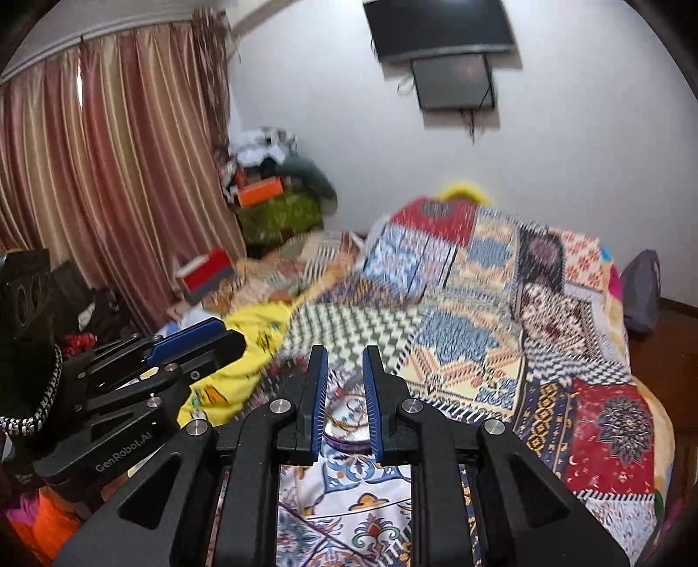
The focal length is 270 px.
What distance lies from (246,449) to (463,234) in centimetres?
76.6

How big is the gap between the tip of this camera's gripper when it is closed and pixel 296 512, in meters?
0.229

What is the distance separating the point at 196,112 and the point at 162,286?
1.314 m

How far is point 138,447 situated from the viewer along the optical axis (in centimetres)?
7.5

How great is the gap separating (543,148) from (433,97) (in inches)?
24.09

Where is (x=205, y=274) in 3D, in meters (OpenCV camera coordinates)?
(-0.656, -0.067, 1.193)

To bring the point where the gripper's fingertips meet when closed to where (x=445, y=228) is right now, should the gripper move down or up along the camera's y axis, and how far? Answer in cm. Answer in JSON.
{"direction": "up", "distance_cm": 20.7}

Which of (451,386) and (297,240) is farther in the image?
(297,240)

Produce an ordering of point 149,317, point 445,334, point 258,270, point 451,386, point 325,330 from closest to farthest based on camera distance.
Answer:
point 451,386, point 445,334, point 325,330, point 258,270, point 149,317

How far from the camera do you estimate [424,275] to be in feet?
2.159

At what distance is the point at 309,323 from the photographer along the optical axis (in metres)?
0.522

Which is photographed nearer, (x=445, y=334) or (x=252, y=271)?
(x=445, y=334)

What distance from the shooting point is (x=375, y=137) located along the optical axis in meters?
1.414

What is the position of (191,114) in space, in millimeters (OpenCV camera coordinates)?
(-1100, -1281, 1455)

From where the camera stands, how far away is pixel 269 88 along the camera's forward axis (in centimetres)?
154.3

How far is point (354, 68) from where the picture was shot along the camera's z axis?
1189mm

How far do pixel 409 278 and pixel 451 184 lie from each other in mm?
988

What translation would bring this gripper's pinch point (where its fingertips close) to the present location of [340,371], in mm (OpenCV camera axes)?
(-2, 88, 260)

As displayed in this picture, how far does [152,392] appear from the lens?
0.362 feet

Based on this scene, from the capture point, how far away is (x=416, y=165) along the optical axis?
1386mm

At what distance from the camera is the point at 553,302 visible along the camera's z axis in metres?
0.482

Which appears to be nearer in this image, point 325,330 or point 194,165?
point 325,330

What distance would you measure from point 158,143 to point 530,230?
2.086m

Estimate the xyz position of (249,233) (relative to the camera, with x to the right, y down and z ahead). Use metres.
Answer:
(-0.645, -0.392, 1.810)

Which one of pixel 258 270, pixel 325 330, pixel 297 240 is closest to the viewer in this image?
pixel 325 330

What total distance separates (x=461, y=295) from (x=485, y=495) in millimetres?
563

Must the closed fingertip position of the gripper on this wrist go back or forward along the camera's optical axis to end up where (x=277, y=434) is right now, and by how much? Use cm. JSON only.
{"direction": "back", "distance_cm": 5.8}
